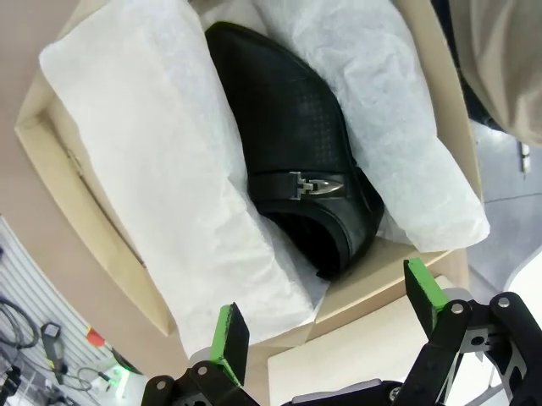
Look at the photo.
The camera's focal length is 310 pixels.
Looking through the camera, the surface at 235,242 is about 257 millimeters away.
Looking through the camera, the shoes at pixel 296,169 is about 250 millimeters away.
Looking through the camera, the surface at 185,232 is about 270 millimeters away.
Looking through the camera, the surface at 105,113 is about 229 millimeters away.
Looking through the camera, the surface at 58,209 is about 345 millimeters away.
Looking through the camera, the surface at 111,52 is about 197 millimeters away.
